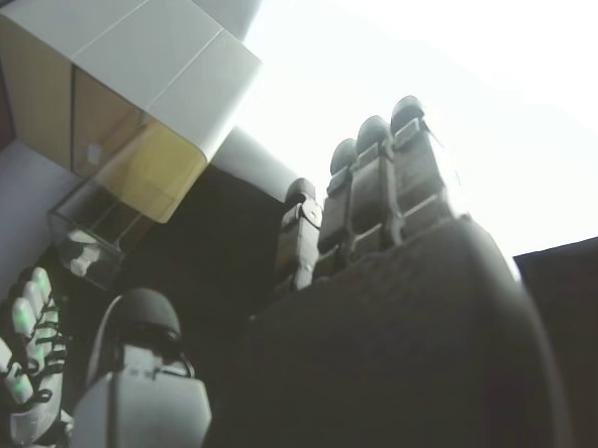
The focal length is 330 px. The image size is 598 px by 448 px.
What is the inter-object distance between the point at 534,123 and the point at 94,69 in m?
0.489

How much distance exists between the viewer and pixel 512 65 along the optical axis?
384mm

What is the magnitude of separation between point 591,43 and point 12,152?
610mm

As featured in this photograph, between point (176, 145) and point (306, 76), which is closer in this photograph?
point (176, 145)

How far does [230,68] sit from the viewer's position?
11.10 inches

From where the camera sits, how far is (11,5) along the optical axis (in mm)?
210

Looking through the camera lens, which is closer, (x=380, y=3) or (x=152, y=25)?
(x=152, y=25)

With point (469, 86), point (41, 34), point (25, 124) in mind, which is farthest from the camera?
point (469, 86)

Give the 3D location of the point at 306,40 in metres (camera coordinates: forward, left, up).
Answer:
(0.442, -0.010, 0.239)

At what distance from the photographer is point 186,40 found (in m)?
0.268

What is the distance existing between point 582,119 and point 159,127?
1.608ft

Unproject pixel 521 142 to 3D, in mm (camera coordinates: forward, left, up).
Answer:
(450, -312, 114)

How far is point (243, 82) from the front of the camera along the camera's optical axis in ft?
0.930

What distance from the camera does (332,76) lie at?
18.34 inches

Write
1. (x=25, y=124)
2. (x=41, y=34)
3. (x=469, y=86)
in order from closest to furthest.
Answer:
(x=41, y=34) < (x=25, y=124) < (x=469, y=86)

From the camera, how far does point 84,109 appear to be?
0.251 m

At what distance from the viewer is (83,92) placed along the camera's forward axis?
237 mm

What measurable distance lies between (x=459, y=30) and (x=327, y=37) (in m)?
0.158

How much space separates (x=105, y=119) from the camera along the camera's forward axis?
252 millimetres

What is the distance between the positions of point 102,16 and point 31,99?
0.087 meters

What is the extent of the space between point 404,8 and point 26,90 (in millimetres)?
376

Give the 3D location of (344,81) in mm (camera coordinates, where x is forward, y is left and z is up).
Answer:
(465, -64, 198)

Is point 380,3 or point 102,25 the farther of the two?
point 380,3
